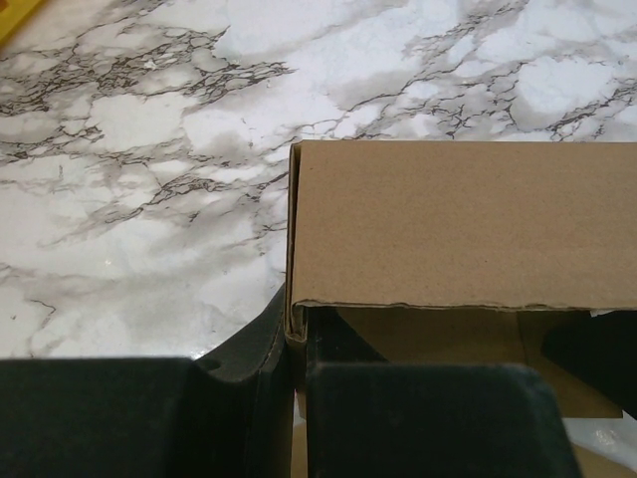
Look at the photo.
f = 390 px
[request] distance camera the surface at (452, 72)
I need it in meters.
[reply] 0.249 meters
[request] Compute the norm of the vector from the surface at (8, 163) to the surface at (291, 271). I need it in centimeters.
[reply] 22.5 centimeters
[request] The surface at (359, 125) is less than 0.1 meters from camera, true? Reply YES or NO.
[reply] NO
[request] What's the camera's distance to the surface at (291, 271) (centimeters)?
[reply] 9.2 centimeters
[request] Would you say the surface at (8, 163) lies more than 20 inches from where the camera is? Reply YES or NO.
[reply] NO
